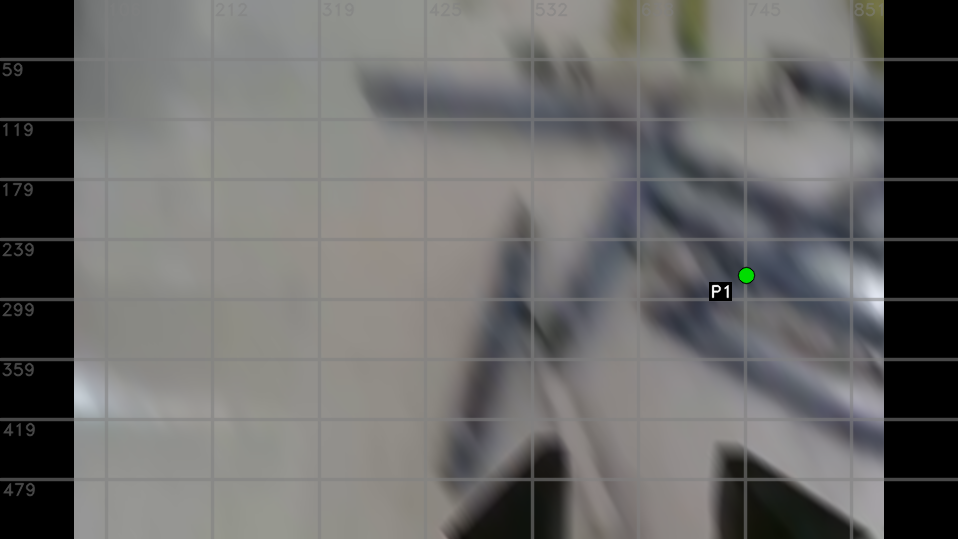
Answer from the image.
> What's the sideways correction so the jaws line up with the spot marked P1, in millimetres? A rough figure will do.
Just about 39 mm right.
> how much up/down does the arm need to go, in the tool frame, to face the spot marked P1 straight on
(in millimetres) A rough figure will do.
Looks like 7 mm up.
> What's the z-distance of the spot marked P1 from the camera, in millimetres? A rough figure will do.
206 mm.
